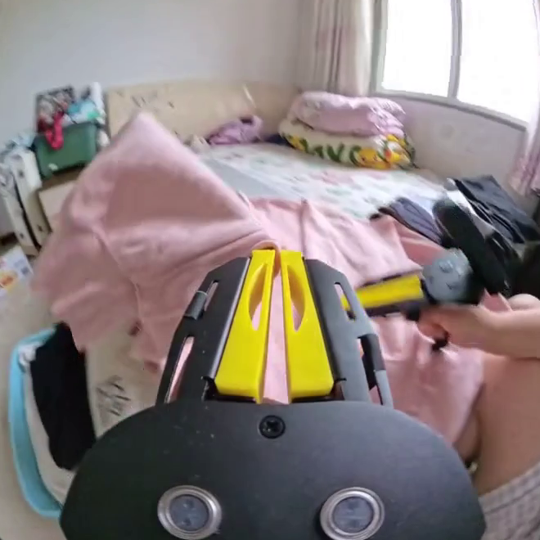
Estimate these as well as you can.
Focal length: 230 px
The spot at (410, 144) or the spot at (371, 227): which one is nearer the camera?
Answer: spot at (371, 227)
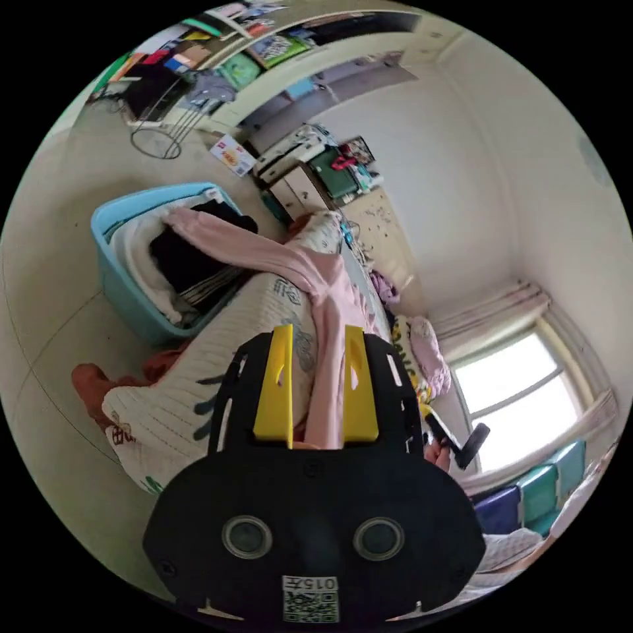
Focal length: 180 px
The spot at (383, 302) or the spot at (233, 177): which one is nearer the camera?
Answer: spot at (233, 177)
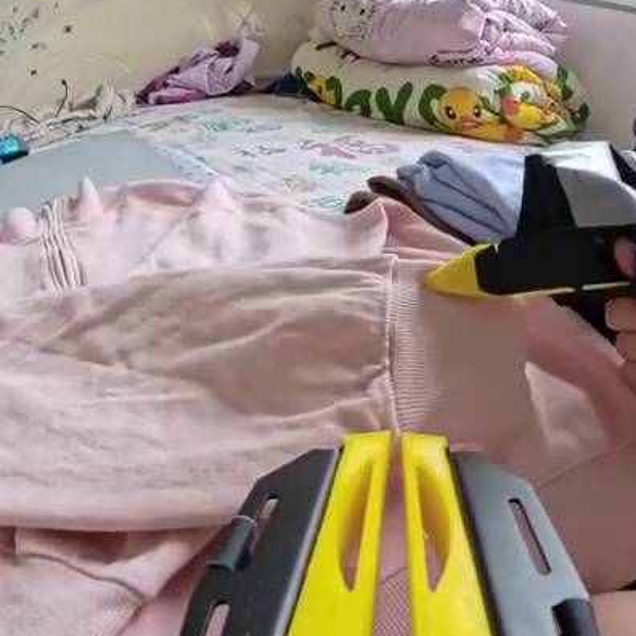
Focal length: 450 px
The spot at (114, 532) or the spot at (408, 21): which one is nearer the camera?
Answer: spot at (114, 532)
